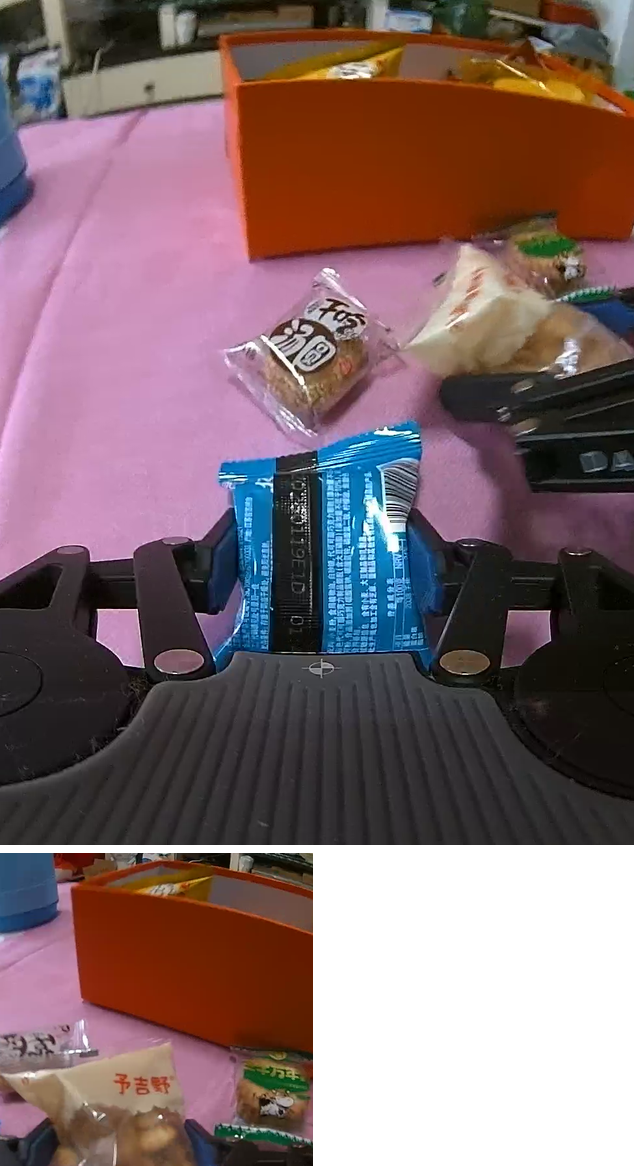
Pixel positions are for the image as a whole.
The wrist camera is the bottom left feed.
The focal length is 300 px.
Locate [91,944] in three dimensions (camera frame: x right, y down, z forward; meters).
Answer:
(-0.049, -0.050, 0.226)

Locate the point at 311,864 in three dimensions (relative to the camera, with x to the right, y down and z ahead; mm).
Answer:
(767, -729, 1234)

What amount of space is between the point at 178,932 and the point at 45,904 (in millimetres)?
306

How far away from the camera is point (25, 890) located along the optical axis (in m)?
0.384

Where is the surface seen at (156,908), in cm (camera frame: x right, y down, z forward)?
(0.1, -6.5, 18.7)

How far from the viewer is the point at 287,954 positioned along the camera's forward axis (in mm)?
165

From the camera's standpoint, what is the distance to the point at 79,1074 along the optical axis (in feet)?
0.416

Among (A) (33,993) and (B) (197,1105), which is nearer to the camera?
(B) (197,1105)

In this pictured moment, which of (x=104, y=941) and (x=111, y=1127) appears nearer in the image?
(x=111, y=1127)

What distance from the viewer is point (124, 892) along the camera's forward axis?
0.627 feet

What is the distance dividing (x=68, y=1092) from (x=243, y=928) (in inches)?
5.13

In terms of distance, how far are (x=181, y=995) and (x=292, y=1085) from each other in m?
0.098

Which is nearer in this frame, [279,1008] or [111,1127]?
[111,1127]

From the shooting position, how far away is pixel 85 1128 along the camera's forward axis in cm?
11.7

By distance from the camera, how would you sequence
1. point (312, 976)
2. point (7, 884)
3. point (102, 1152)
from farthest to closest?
point (7, 884) > point (312, 976) > point (102, 1152)

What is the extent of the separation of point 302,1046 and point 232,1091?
0.192ft

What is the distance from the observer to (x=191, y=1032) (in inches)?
9.02

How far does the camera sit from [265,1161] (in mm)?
78

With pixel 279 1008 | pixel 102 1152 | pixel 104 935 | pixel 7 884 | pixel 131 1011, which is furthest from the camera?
pixel 7 884

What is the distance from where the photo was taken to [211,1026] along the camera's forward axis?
0.218 m

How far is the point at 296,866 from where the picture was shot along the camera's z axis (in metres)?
1.305

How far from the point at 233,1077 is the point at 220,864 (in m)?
1.574
